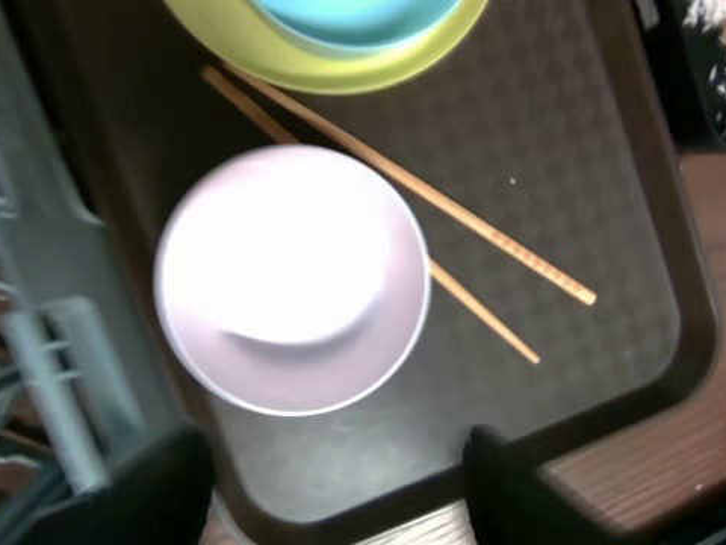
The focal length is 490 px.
How far would I have to move to get from the spot at column 274, row 382 to the spot at column 533, row 199 in a straight line, in centimetres? Format: JSON
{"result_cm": 17.5}

The spot at column 533, row 199 vs the spot at column 0, row 414: is the first one nearer the camera? Format: JSON
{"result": false}

Verify: the spot at column 440, row 407 has smaller depth from the camera than the spot at column 274, row 382. Format: JSON
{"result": false}

